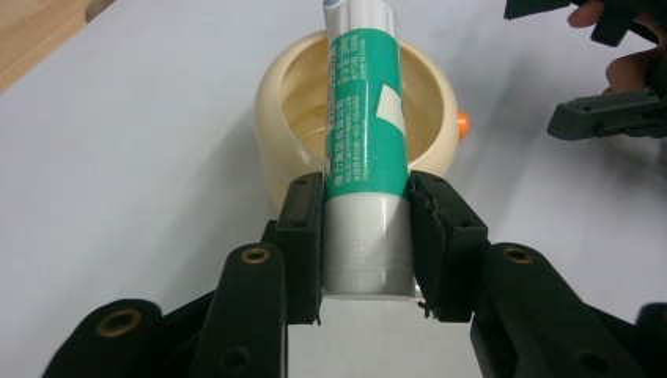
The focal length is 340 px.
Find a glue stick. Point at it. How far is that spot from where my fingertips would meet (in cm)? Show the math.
Where the fingertips would meet: at (362, 212), depth: about 11.4 cm
Glue stick: at (367, 243), depth: about 8.8 cm
Forward = object depth - fingertip depth = 8.8 - 11.4 = -2.6 cm
Right of the fingertips: about -0.1 cm
Down from the fingertips: about 0.6 cm
Straight-line distance = sqrt(forward^2 + right^2 + down^2) = sqrt((-2.6)^2 + (-0.1)^2 + 0.6^2) = 2.7 cm
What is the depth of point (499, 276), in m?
0.064
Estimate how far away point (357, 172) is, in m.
0.092
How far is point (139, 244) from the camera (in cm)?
21.9
